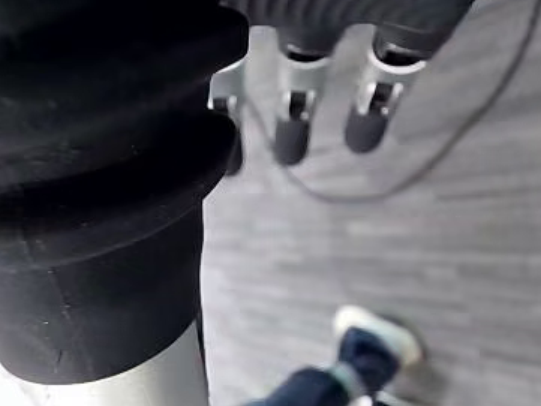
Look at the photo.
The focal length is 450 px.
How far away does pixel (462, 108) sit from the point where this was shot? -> About 62.6cm
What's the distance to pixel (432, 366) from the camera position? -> About 90.9cm
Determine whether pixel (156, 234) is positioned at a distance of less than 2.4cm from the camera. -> No
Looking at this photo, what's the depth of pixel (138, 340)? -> About 6.7cm
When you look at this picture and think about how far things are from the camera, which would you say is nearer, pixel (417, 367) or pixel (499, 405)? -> Pixel (499, 405)
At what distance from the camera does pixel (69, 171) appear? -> About 5.4cm
